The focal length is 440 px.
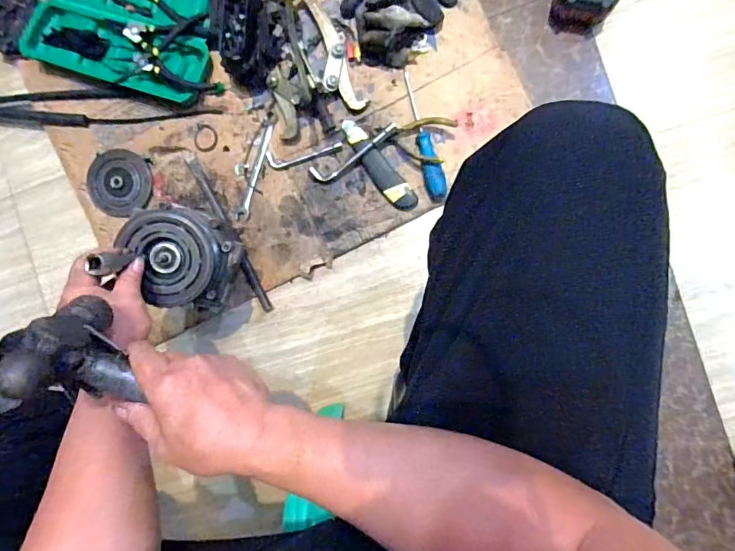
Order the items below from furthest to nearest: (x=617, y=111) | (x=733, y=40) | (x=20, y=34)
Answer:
(x=20, y=34) > (x=733, y=40) > (x=617, y=111)

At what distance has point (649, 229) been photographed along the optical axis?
29.9 cm

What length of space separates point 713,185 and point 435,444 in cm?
59.6

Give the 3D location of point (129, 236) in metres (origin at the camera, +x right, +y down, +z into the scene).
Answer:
(-0.275, -0.045, 0.513)

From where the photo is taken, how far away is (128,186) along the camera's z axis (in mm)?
716

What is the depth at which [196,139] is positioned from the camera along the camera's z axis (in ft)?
2.35

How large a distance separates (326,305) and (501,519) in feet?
1.57

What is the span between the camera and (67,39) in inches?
28.26

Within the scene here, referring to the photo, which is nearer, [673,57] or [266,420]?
[266,420]

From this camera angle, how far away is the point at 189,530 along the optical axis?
2.286ft

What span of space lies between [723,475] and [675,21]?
65.9 centimetres

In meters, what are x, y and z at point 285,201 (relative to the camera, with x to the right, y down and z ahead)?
(-0.129, -0.116, 0.694)

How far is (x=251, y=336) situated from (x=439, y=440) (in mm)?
471

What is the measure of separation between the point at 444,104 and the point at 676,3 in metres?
0.35

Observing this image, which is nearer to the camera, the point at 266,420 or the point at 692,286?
the point at 266,420

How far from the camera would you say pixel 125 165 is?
0.71 m

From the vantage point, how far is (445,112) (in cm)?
66.3

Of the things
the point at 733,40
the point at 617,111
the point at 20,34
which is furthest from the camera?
the point at 20,34

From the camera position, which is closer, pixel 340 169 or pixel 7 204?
pixel 340 169

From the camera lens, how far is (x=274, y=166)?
68.9 centimetres

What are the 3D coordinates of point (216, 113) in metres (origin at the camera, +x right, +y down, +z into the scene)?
(-0.242, -0.260, 0.712)

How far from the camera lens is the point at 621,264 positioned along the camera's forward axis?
1.005 feet
